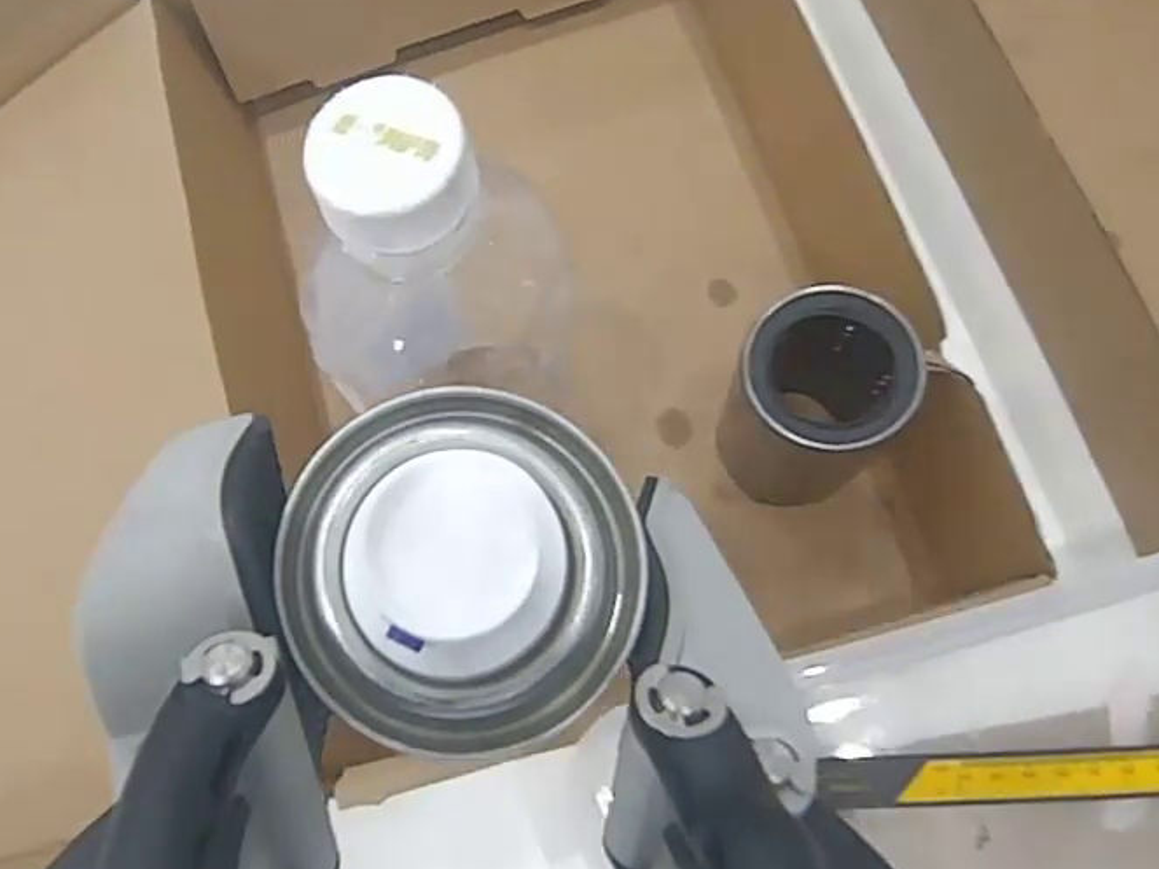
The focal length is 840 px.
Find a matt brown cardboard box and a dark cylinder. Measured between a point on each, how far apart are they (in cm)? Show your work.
Matt brown cardboard box: pixel (35, 264), depth ≈ 32.6 cm
Dark cylinder: pixel (829, 380), depth ≈ 26.5 cm
Gap across the image ≈ 28.9 cm
Depth gap = 32.6 − 26.5 = 6.1 cm
Straight-line distance = √(gap across the image² + depth gap²) = √(28.9² + 6.1²) = 29.5 cm
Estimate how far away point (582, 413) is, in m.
0.319
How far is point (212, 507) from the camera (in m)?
0.112
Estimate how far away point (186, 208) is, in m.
0.295
